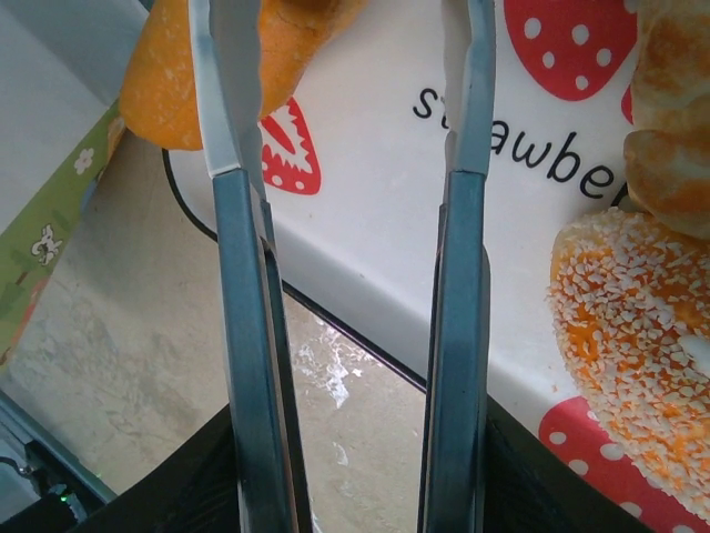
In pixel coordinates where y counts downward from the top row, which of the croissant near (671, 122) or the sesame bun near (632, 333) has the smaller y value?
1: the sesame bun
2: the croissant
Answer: 2
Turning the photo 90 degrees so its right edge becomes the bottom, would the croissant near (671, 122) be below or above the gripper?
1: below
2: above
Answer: 1
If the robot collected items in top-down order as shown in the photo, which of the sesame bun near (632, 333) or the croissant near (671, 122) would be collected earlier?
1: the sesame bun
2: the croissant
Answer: 2
